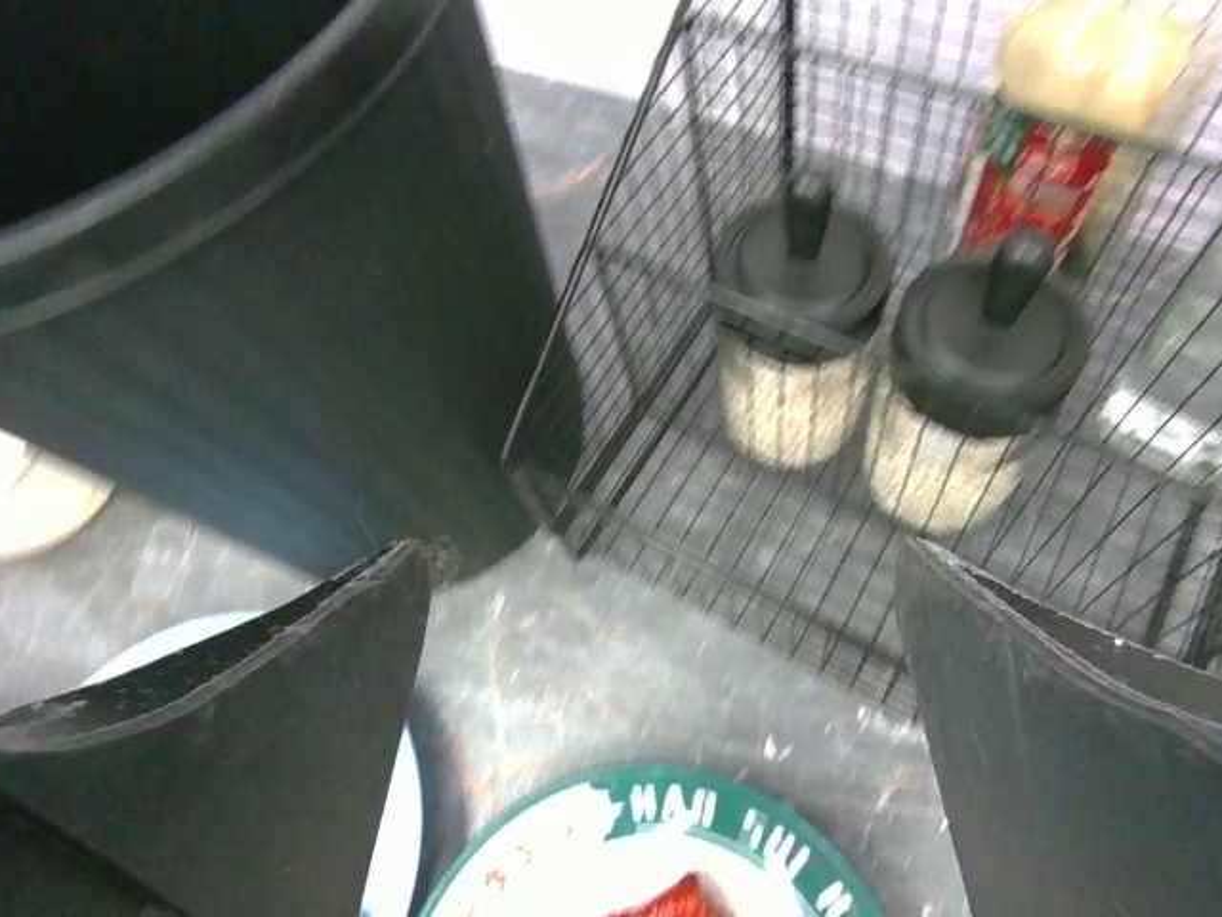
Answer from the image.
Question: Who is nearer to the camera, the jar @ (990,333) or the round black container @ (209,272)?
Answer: round black container

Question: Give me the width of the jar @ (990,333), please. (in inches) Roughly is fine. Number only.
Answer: 2

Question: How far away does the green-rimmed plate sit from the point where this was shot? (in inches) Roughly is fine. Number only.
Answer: 13

